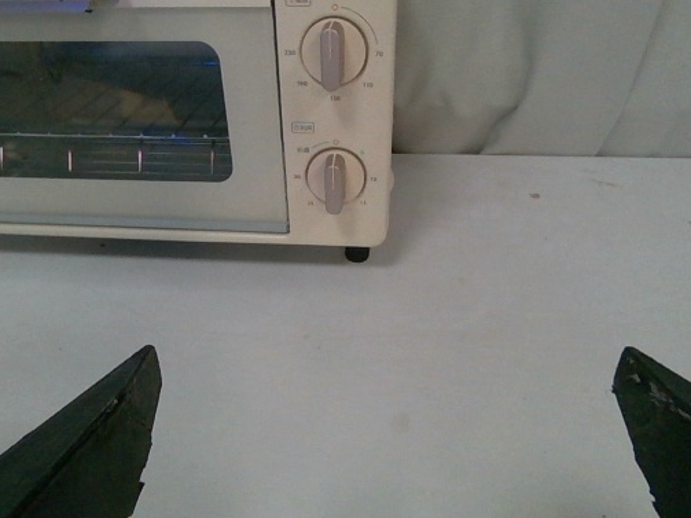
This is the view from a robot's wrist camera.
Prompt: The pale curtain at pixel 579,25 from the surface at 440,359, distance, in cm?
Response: About 33.2cm

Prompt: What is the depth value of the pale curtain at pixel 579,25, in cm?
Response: About 46.5cm

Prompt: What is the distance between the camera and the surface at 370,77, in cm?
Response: About 29.5cm

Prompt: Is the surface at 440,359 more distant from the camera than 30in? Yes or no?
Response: No

